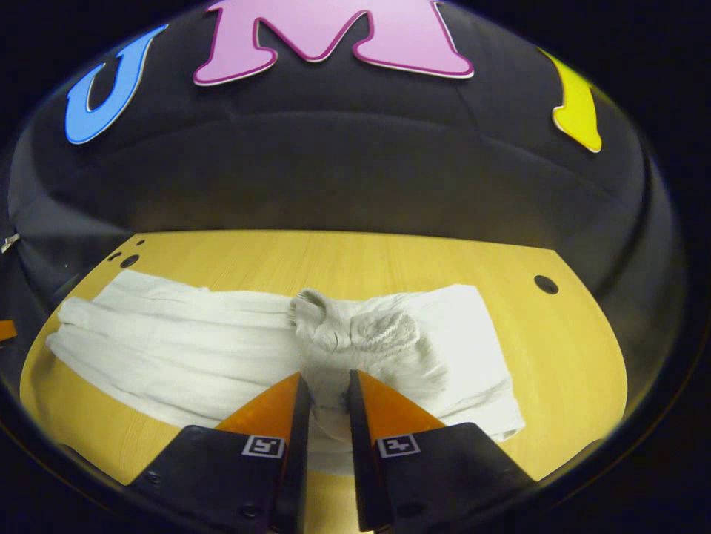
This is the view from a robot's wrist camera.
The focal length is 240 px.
[INFO] distance between the point at (x=370, y=95) and the point at (x=161, y=369) (mm): 456
[INFO] the point at (x=386, y=122) depth (from camera) (mm): 270
[INFO] the point at (x=391, y=101) distance from lens (mm): 242
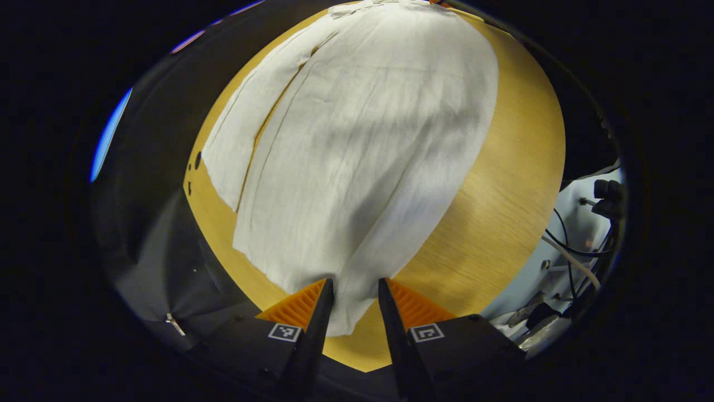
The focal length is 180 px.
[INFO] distance between the round wooden table at (x=502, y=190) and the point at (x=370, y=132) (mm): 127
[INFO] the round wooden table at (x=502, y=190) depth (from camera) (mm): 110
[INFO] the point at (x=390, y=326) distance from lens (mm): 78
